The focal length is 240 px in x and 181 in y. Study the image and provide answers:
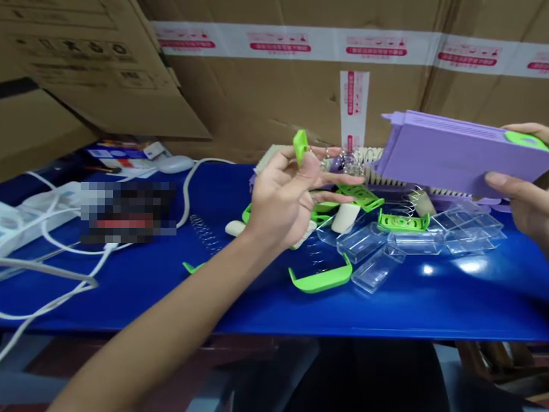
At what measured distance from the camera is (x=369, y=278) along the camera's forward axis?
0.938 ft

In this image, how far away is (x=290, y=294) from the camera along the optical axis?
0.298 meters

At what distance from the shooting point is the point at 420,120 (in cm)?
17.3

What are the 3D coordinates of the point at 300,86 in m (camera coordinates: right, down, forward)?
(0.044, -0.253, 0.400)

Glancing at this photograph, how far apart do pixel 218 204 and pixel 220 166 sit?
15.4 centimetres

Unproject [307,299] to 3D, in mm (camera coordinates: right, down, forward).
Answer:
(40, 157, 293)

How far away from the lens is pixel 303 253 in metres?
0.345

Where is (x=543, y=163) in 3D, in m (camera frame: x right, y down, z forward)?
(0.213, -0.048, 0.134)

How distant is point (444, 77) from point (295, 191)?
326mm

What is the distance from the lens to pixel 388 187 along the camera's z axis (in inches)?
14.59

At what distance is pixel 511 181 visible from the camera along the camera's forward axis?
14.9 centimetres

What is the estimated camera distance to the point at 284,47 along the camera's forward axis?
358 millimetres

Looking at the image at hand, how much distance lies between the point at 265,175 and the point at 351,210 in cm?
14.5

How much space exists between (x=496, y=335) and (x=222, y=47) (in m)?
0.637

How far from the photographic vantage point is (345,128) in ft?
1.425

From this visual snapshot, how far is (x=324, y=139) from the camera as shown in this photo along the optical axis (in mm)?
472
